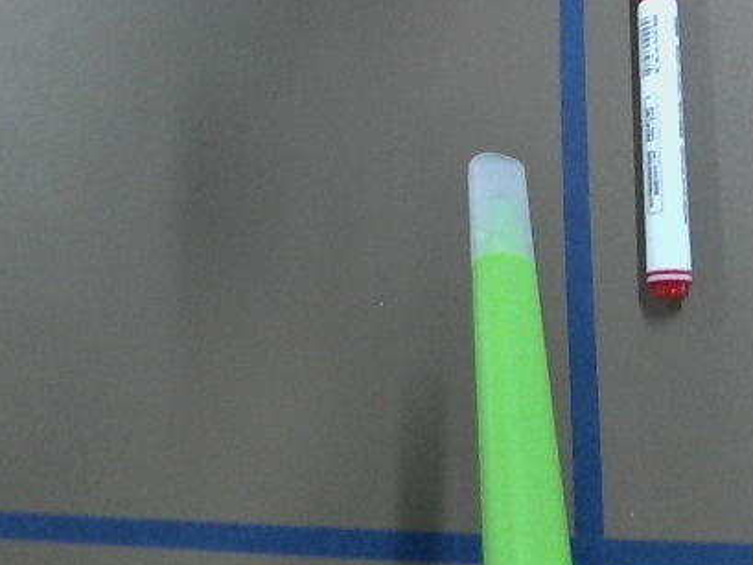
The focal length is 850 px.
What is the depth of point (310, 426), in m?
0.322
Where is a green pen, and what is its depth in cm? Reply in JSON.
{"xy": [523, 512], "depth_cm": 16.1}
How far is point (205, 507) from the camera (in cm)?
32.1
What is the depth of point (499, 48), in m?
0.349
